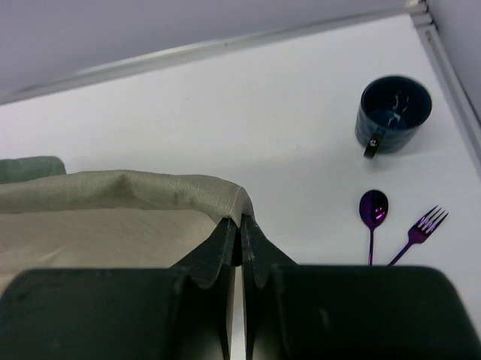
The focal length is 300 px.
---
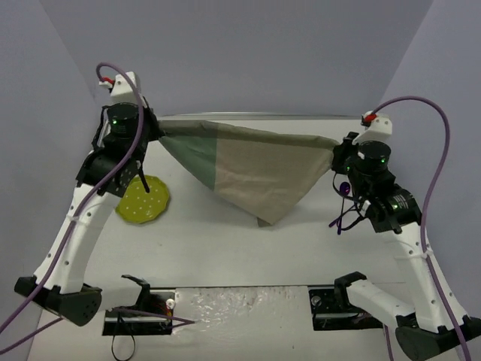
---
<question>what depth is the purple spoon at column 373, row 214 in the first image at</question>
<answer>Estimated at 41 cm.</answer>
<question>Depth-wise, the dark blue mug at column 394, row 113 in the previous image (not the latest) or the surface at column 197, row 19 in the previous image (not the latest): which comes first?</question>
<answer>The dark blue mug at column 394, row 113 in the previous image (not the latest) sits closer.</answer>
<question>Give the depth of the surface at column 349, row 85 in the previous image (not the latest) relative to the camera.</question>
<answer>Around 51 cm.</answer>
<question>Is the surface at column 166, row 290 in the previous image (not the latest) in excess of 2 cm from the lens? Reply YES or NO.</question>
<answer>YES</answer>
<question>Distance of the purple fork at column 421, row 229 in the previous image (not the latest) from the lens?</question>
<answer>Close to 41 cm.</answer>
